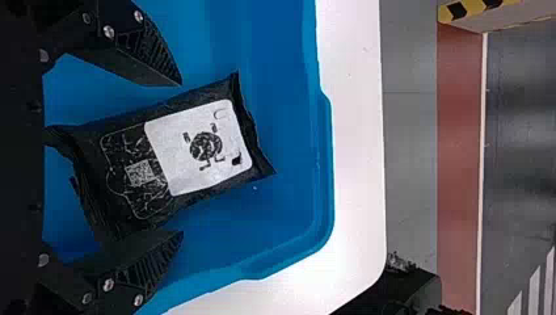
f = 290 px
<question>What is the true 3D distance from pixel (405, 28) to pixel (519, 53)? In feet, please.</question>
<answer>7.9</answer>
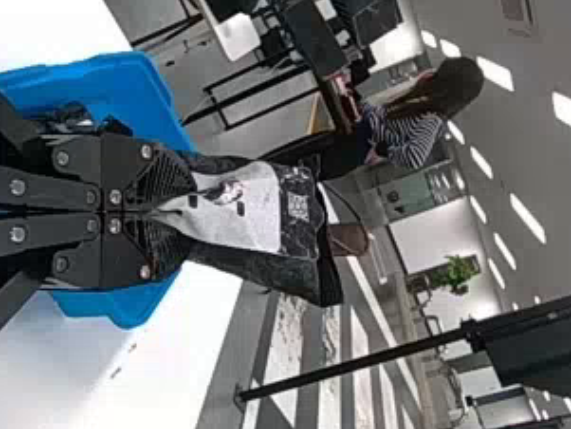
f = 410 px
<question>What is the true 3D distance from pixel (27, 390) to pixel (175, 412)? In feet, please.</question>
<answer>0.6</answer>
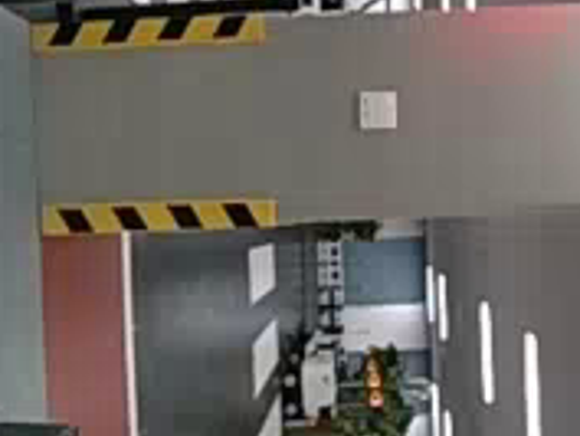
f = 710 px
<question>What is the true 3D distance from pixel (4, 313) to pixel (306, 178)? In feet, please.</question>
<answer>3.3</answer>
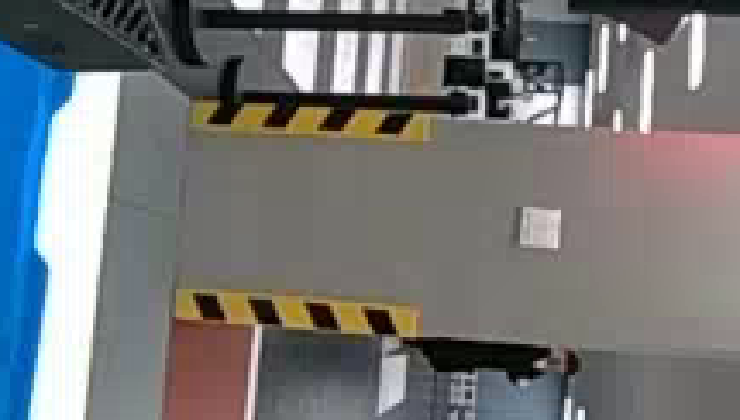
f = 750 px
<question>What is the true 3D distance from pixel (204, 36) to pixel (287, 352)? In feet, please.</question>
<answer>6.0</answer>
